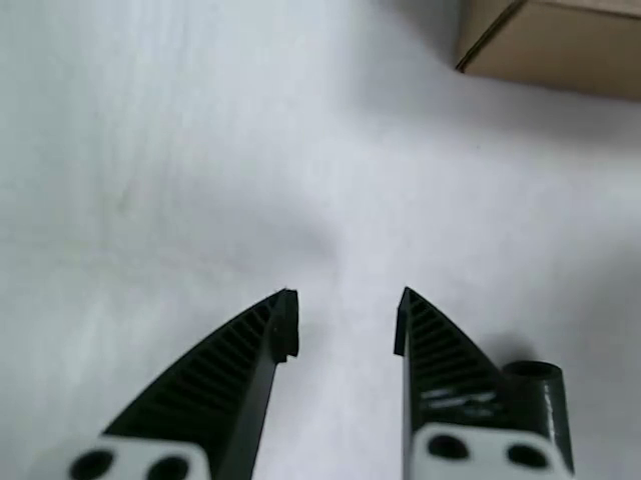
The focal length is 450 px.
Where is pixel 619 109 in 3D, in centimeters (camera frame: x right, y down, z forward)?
(10.3, -4.5, 15.7)

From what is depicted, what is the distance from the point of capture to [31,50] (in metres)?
0.155

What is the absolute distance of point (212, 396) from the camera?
8.9 cm

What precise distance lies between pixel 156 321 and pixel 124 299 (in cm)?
1.3

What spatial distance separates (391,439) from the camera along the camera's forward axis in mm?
155

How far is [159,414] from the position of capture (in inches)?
3.27

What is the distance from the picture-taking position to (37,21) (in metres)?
0.155

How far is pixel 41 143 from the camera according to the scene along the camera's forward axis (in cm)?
15.4

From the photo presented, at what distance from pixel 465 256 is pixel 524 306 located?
0.027 meters

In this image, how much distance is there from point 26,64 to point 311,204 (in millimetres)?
109

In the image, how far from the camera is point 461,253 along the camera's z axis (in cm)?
15.6

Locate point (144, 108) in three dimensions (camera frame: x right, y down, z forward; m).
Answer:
(-0.060, -0.045, 0.155)

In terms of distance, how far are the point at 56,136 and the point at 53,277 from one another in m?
0.048

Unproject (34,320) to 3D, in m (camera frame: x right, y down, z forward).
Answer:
(-0.097, 0.028, 0.154)

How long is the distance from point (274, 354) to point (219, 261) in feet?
0.166

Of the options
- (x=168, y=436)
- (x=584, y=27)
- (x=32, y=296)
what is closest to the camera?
(x=168, y=436)

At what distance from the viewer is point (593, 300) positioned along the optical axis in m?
0.156

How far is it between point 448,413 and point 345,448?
0.278 feet

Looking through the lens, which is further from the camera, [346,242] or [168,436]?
[346,242]

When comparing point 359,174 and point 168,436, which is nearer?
point 168,436

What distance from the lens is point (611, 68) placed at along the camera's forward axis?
0.440ft

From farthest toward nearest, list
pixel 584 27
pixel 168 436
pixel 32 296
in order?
1. pixel 32 296
2. pixel 584 27
3. pixel 168 436
